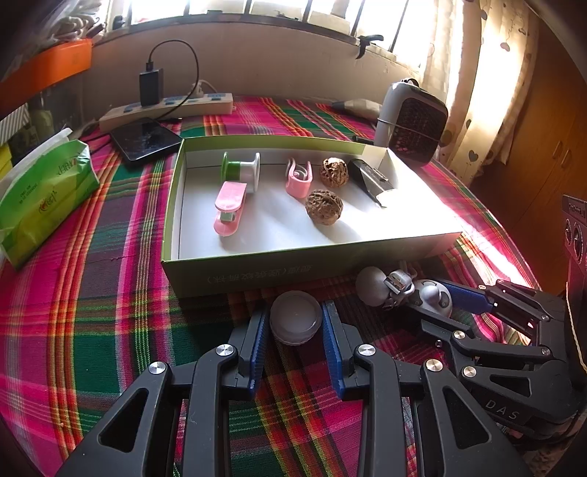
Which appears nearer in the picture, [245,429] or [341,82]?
[245,429]

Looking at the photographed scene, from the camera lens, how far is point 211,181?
0.638 feet

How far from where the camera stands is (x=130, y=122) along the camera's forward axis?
26.4 cm

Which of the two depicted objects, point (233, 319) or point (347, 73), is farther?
point (347, 73)

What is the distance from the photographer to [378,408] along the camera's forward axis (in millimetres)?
50

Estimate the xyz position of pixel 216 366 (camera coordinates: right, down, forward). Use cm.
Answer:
(-2.7, 4.1, 7.0)

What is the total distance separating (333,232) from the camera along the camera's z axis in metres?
0.182

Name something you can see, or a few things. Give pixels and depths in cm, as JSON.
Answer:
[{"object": "plaid table", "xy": [110, 330], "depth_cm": 9.7}, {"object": "small round translucent cap", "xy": [295, 317], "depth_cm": 11.3}]

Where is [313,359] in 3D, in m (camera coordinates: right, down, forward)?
(0.011, 0.062, 0.116)

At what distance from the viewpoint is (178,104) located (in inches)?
11.28

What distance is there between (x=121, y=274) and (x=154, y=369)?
9.2cm

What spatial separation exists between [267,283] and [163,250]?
64mm

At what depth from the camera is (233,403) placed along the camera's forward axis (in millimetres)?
93

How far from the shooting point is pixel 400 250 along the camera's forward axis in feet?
0.502

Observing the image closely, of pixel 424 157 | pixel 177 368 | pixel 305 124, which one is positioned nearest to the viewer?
pixel 177 368

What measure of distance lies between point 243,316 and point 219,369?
0.187ft

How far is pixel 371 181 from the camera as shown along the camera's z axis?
8.67 inches

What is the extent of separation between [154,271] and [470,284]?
283mm
